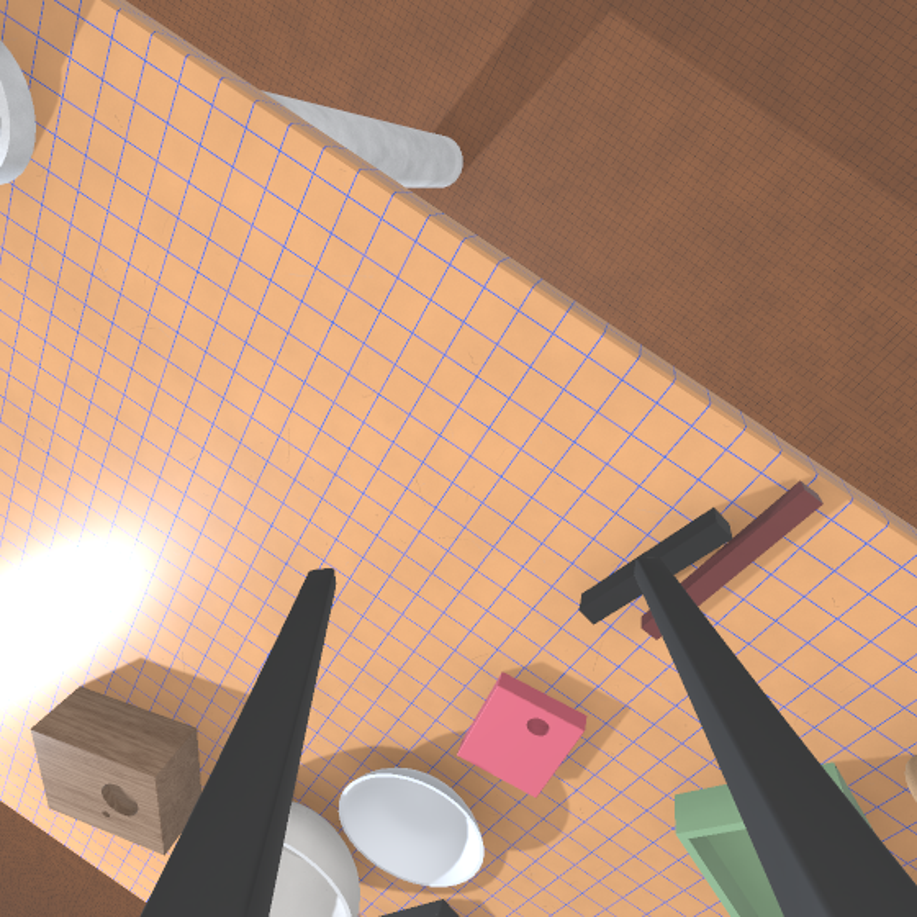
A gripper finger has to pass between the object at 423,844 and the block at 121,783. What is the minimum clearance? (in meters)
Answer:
0.150 m
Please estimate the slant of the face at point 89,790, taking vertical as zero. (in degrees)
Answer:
90°
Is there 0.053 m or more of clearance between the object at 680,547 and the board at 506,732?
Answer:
Yes
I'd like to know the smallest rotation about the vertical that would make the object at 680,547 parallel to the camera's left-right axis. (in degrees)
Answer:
47°
